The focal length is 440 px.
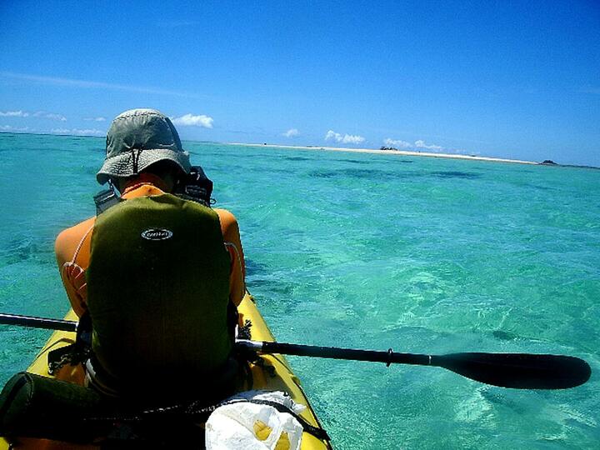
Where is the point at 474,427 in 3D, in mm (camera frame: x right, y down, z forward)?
(1629, 1893, 4152)

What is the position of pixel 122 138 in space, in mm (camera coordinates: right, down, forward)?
(-892, -432, 2230)

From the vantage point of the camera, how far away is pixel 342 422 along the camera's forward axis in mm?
4039

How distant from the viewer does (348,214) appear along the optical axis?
51.7ft

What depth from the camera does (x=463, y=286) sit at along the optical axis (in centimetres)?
822

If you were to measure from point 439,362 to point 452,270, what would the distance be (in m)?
6.72

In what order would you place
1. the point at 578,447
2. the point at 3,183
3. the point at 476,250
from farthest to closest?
the point at 3,183, the point at 476,250, the point at 578,447

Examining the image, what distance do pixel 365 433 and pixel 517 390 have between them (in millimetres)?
1885

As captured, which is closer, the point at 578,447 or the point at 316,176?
the point at 578,447

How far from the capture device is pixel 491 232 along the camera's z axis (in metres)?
13.6

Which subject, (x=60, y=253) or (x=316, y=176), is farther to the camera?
(x=316, y=176)

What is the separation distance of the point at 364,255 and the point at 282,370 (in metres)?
7.45

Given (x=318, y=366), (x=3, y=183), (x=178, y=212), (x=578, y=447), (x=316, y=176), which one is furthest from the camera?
(x=316, y=176)

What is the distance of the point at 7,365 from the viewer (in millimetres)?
4602

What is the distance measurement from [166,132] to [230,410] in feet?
4.62

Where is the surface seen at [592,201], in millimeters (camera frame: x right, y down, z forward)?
(17382, -1409, 26406)

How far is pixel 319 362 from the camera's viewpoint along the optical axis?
200 inches

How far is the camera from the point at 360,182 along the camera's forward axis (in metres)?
29.6

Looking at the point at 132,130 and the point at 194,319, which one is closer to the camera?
the point at 194,319

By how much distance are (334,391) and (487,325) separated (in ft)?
10.0

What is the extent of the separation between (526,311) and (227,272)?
21.8 ft

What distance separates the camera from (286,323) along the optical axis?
234 inches

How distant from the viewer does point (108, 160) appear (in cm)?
222
